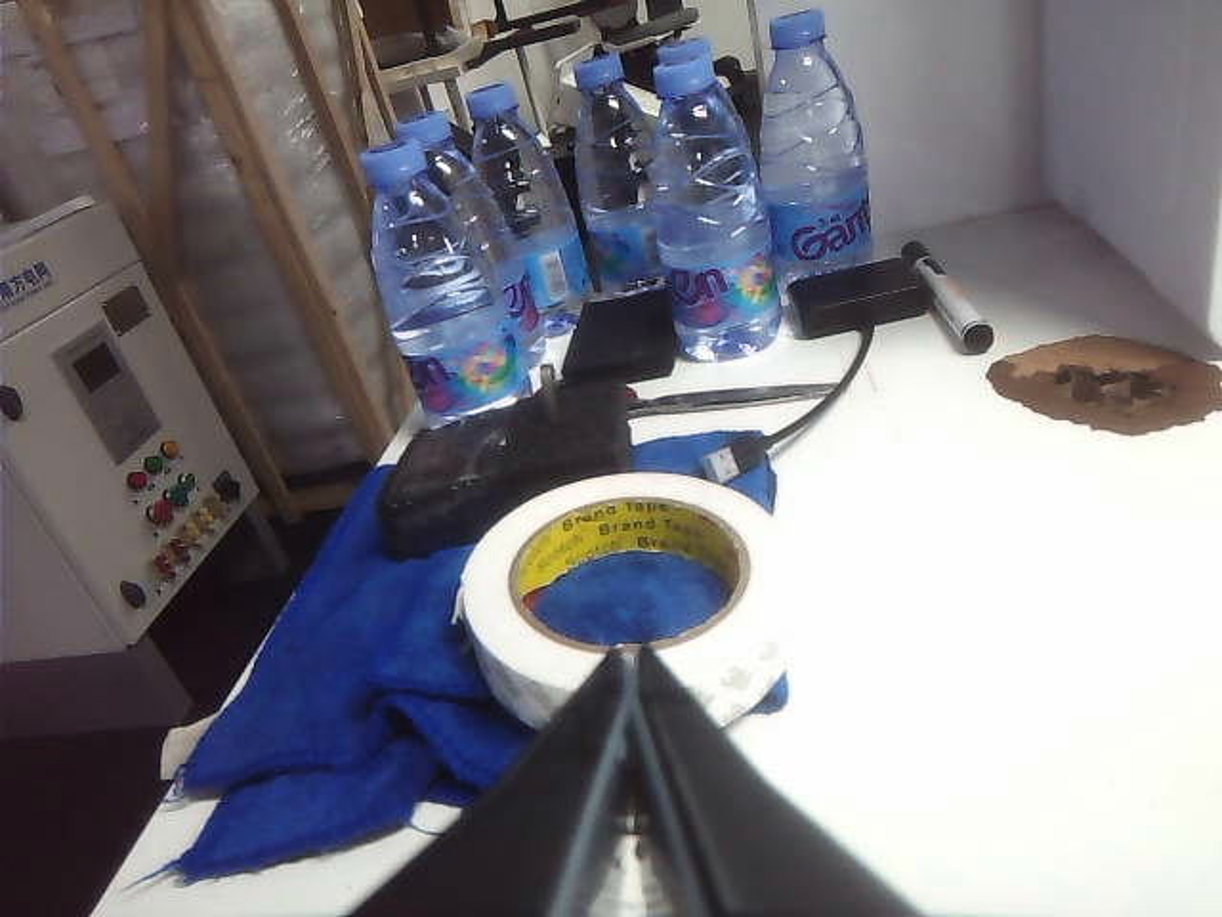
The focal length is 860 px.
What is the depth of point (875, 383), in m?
0.46
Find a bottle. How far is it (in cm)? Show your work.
Location: (711, 218)
Edge pixels: (690, 59), (729, 358)
Span in pixels = √((729 − 690)² + (358 − 59)²) = 302 px
Actual span ≈ 16.7 cm
Depth = focal length × actual span ÷ span in pixels = 860 × 16.7 ÷ 302 = 47.6 cm
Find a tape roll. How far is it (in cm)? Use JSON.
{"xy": [728, 660], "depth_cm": 27.4}
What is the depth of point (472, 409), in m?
0.51
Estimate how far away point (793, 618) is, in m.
0.30
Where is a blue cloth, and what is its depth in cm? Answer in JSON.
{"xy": [363, 717], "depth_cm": 31.8}
